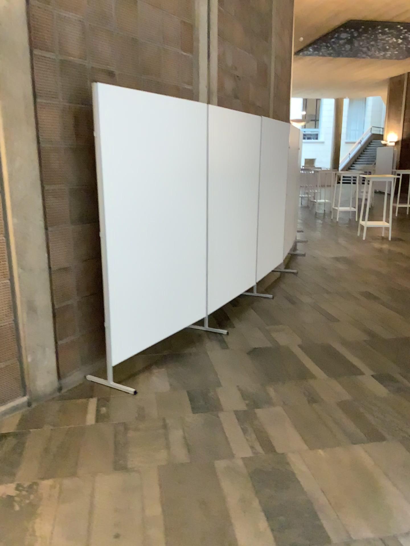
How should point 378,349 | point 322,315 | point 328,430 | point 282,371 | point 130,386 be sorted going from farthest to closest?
1. point 322,315
2. point 378,349
3. point 282,371
4. point 130,386
5. point 328,430

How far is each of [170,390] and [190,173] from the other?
1.68 meters

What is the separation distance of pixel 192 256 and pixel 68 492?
6.90 feet

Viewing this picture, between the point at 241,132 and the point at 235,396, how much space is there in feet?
8.53

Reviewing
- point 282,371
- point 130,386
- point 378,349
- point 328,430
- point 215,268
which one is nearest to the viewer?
point 328,430

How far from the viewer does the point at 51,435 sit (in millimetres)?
2553

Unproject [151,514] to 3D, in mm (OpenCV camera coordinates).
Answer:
(-235, 1050, 1970)

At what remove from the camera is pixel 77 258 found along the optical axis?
3.06 metres

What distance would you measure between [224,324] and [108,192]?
6.07 feet

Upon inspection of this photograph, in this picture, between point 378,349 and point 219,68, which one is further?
point 219,68

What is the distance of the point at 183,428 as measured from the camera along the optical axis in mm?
2600

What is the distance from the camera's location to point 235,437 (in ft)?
8.26

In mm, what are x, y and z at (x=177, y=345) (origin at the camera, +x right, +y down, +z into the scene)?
(-238, 617, 3787)

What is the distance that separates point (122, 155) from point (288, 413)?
1910mm

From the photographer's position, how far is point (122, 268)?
10.0 ft

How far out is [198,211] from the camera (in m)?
3.78

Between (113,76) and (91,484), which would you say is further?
(113,76)

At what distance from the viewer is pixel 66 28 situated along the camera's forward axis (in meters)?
2.72

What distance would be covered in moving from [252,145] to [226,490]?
3497 mm

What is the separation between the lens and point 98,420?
8.85 feet

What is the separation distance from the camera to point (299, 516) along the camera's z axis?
77.2 inches

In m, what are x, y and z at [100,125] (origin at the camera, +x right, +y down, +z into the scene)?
(-0.64, -0.88, 2.75)

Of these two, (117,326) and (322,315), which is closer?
(117,326)
